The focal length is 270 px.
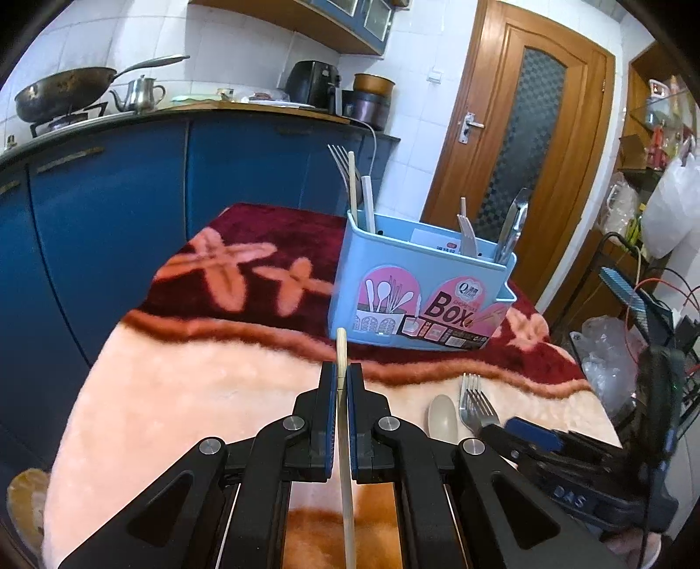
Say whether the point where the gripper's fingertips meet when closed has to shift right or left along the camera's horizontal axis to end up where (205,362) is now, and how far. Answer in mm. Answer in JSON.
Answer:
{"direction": "left", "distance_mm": 110}

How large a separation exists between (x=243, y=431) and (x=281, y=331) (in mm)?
103

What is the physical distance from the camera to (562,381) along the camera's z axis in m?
0.26

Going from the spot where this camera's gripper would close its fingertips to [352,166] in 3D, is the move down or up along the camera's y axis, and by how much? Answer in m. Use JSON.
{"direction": "up", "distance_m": 0.151}

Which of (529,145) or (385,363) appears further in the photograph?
(529,145)

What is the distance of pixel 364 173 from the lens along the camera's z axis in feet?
4.12

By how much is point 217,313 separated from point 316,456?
21.0 cm

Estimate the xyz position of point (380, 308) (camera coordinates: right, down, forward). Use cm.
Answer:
(3.1, 0.8, 23.1)

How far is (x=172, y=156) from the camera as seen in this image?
447mm

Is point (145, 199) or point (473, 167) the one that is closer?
point (145, 199)

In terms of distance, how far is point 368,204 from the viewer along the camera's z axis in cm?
23.3

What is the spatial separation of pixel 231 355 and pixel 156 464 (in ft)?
0.36

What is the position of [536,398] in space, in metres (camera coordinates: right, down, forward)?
(0.212, 0.109, 0.228)

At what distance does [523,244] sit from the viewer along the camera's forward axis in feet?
4.08

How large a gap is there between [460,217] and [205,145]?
0.59 m

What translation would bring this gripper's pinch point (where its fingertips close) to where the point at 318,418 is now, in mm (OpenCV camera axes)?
(-8, 4, -48)

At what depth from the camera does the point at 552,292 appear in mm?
1184

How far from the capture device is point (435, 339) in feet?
0.84

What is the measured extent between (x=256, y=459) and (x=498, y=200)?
153.0 centimetres

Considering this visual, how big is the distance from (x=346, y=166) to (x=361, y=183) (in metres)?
0.02

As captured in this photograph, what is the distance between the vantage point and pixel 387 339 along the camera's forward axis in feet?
0.83

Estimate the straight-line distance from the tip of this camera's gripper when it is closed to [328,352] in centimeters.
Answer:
10.4

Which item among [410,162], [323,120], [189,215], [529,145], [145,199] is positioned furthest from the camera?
[410,162]

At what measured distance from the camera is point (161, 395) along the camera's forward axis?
15.7 centimetres

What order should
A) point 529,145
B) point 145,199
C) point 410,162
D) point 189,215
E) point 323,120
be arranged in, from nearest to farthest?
point 145,199 → point 189,215 → point 323,120 → point 529,145 → point 410,162

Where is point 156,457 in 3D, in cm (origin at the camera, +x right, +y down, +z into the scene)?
(-12.1, 10.2, 12.1)

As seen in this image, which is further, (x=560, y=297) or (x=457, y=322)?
(x=560, y=297)
